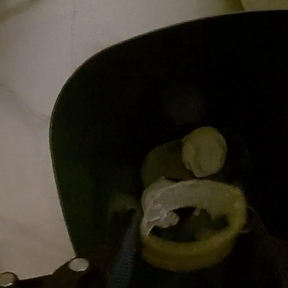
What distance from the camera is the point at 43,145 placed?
1.434 feet

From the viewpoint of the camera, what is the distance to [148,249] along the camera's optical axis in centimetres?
10.0

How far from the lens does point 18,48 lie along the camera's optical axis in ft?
1.572

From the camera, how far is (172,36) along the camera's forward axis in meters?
0.153

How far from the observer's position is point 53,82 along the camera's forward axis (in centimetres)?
45.4

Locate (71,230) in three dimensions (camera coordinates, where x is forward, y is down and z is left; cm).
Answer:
(12.2, 4.3, 3.8)

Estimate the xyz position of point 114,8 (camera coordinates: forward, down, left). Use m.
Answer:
(0.468, -0.273, 0.070)

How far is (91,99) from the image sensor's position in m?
0.164

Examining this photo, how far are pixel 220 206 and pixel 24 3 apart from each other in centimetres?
63.0

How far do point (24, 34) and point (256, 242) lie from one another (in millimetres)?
576

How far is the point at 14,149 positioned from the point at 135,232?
417 millimetres

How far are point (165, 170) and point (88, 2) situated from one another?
38.4cm

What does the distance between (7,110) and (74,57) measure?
16.9cm

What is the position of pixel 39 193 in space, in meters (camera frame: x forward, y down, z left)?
(0.425, 0.084, 0.190)

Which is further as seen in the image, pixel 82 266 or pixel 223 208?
pixel 223 208

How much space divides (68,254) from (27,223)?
93mm

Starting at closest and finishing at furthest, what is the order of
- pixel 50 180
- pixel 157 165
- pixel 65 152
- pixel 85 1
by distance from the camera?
pixel 65 152 → pixel 157 165 → pixel 50 180 → pixel 85 1

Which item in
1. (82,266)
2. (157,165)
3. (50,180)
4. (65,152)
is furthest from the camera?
(50,180)

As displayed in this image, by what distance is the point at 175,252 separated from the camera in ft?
0.316

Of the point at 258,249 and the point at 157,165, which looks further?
the point at 157,165

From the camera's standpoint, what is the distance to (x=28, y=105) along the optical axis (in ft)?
1.486

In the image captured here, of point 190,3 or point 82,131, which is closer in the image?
point 82,131

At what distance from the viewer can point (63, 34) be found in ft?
1.543
